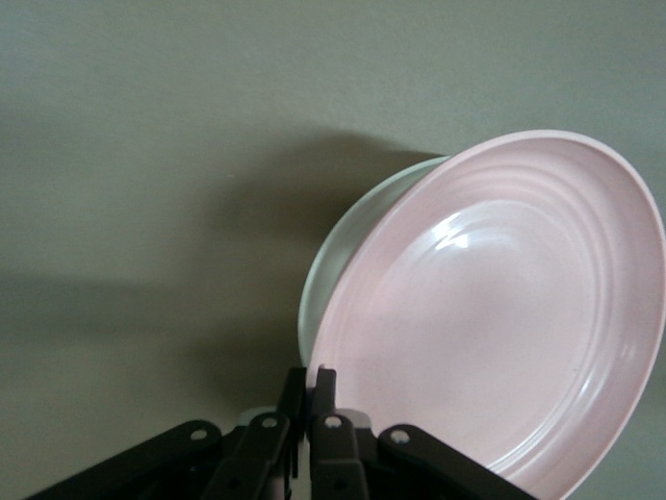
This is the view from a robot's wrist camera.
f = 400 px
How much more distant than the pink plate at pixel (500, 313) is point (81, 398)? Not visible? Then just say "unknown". 3 cm
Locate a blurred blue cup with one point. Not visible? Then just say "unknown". unknown
